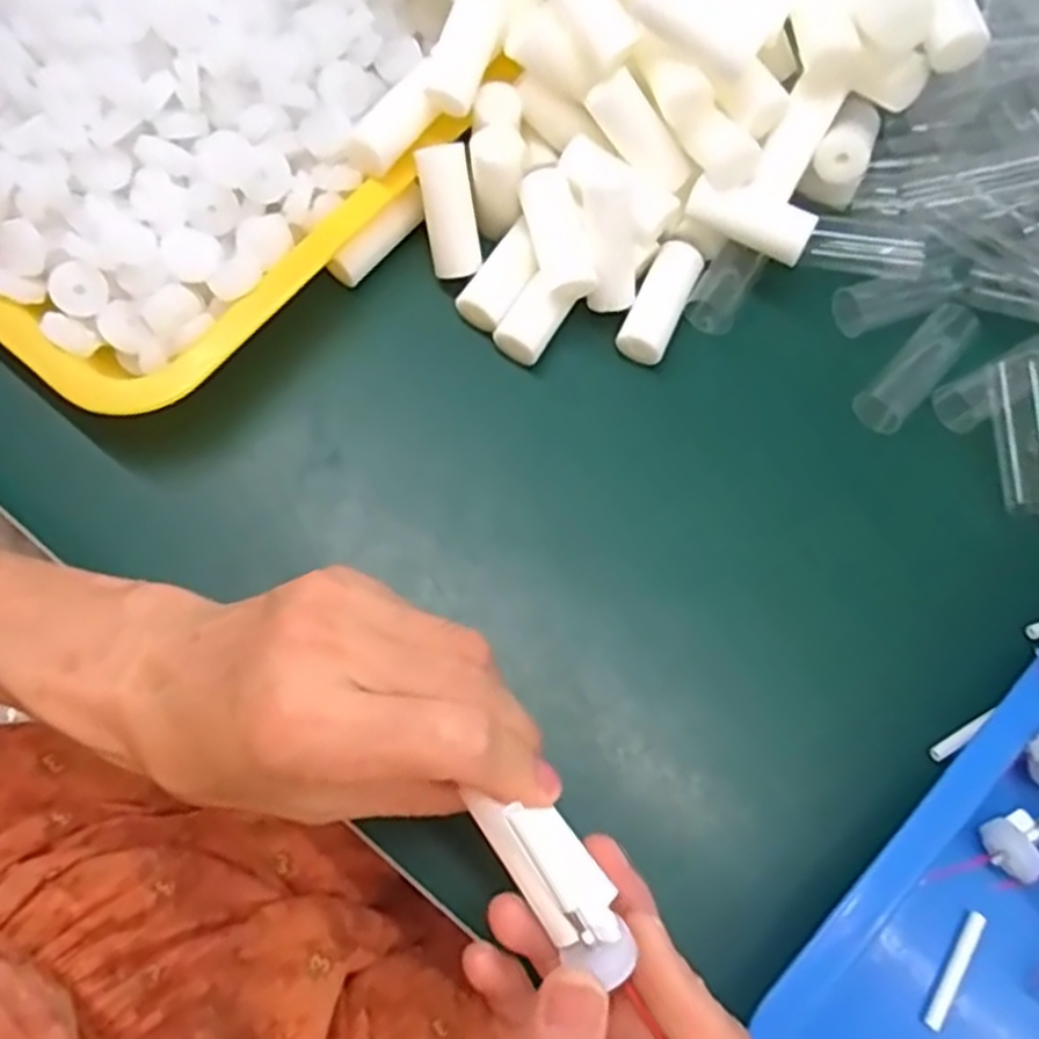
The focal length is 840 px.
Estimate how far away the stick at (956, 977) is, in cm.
28.3
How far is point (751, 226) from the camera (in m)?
0.338
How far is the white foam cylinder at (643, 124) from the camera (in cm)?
33.9
